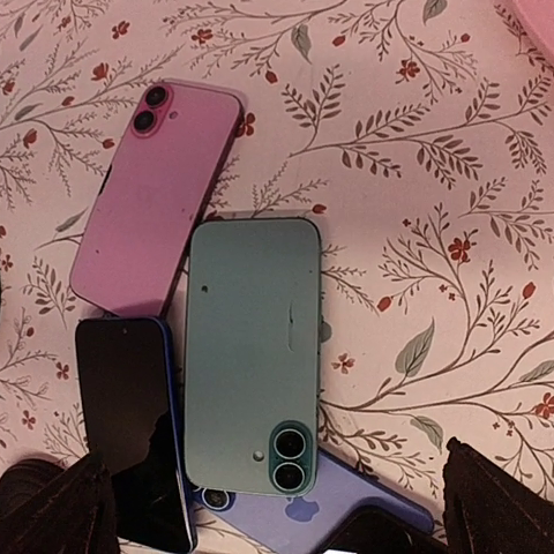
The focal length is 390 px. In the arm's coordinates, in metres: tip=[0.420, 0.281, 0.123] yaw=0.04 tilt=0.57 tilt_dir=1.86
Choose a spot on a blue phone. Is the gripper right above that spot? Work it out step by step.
Blue phone: pixel (292, 525)
Going straight down, the gripper lands at: (308, 402)
Offset right in the picture ~ -0.010 m
Offset up in the picture ~ -0.077 m
Picture right, in the arm's axes = (cos(yaw), sin(yaw)) = (cos(0.04), sin(0.04)) = (0.999, 0.040)
Picture up, in the arm's axes = (-sin(yaw), cos(yaw)) = (-0.040, 0.999)
Move = offset right * picture right + offset up * picture up = -0.010 * (0.999, 0.040) + (-0.077) * (-0.040, 0.999) = (-0.007, -0.077) m
New position = tip + move = (0.420, 0.281) + (-0.007, -0.077) = (0.413, 0.204) m
Length of the move = sqrt((-0.007)**2 + (-0.077)**2) = 0.077 m
Lined up (within 0.02 m)? 0.077 >= 0.02, so no
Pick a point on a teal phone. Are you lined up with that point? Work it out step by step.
Teal phone: pixel (252, 364)
Going straight down, the gripper lands at: (308, 402)
Offset right in the picture ~ -0.028 m
Offset up in the picture ~ 0.019 m
Picture right, in the arm's axes = (cos(yaw), sin(yaw)) = (cos(0.04), sin(0.04)) = (0.999, 0.040)
Picture up, in the arm's axes = (-sin(yaw), cos(yaw)) = (-0.040, 0.999)
Move = offset right * picture right + offset up * picture up = -0.028 * (0.999, 0.040) + 0.019 * (-0.040, 0.999) = (-0.029, 0.018) m
New position = tip + move = (0.420, 0.281) + (-0.029, 0.018) = (0.391, 0.299) m
Length of the move = sqrt((-0.029)**2 + 0.018**2) = 0.034 m
Lined up (within 0.02 m)? 0.034 >= 0.02, so no
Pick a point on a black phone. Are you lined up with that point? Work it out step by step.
Black phone: pixel (124, 354)
Going straight down, the gripper lands at: (308, 402)
Offset right in the picture ~ -0.100 m
Offset up in the picture ~ 0.023 m
Picture right, in the arm's axes = (cos(yaw), sin(yaw)) = (cos(0.04), sin(0.04)) = (0.999, 0.040)
Picture up, in the arm's axes = (-sin(yaw), cos(yaw)) = (-0.040, 0.999)
Move = offset right * picture right + offset up * picture up = -0.100 * (0.999, 0.040) + 0.023 * (-0.040, 0.999) = (-0.101, 0.019) m
New position = tip + move = (0.420, 0.281) + (-0.101, 0.019) = (0.319, 0.300) m
Length of the move = sqrt((-0.101)**2 + 0.019**2) = 0.103 m
Lined up (within 0.02 m)? 0.103 >= 0.02, so no
